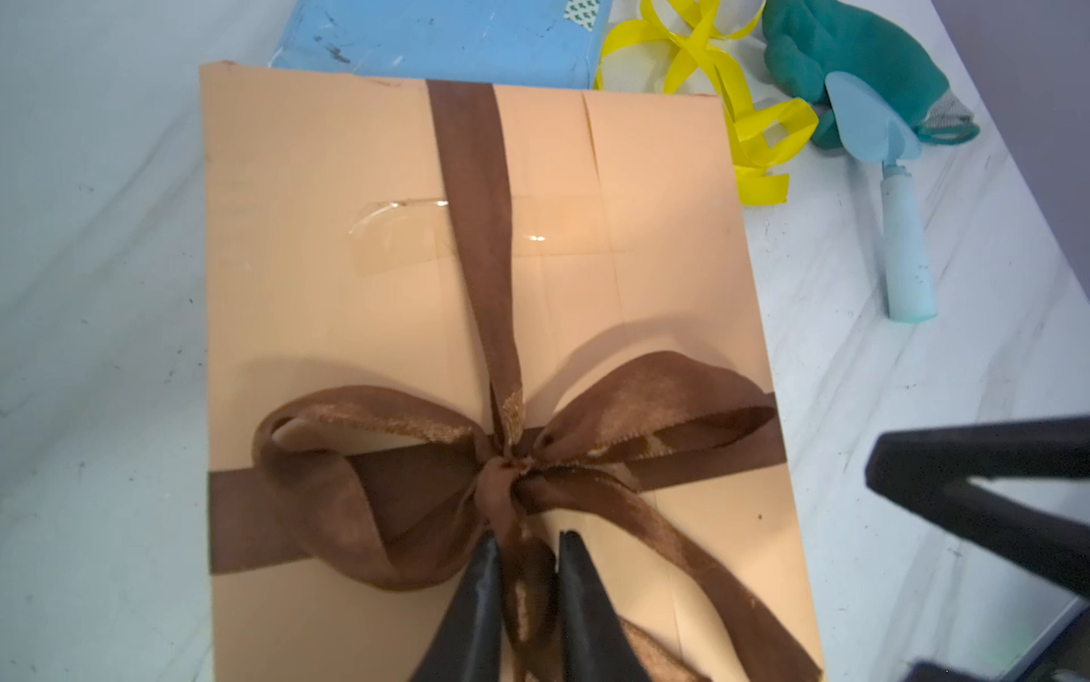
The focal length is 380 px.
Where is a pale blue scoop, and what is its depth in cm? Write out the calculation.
Position in the image: (902, 236)
Endpoints: (863, 81), (929, 319)
Span in the image = √((929 − 863)² + (319 − 81)²) = 247 px
Physical span ≈ 18.5 cm
Depth = focal length × physical span / span in the image = 380 × 18.5 / 247 = 28.5 cm
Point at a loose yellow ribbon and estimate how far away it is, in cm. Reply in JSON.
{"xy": [761, 124], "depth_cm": 28.5}
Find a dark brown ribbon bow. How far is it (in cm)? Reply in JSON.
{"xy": [507, 473], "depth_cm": 9.3}
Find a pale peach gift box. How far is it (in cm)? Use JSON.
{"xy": [330, 236], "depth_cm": 10.0}
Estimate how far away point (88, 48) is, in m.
0.219
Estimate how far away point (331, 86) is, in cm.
10.8
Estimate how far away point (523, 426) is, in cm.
10.1
